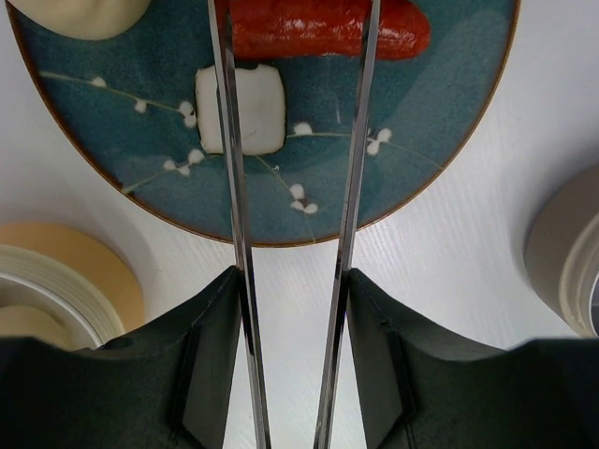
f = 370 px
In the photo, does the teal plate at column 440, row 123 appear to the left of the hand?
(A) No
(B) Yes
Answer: A
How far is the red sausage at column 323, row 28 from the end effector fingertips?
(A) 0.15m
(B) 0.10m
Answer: B
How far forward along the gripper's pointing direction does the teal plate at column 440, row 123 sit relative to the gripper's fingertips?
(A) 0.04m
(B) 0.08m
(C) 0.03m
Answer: B
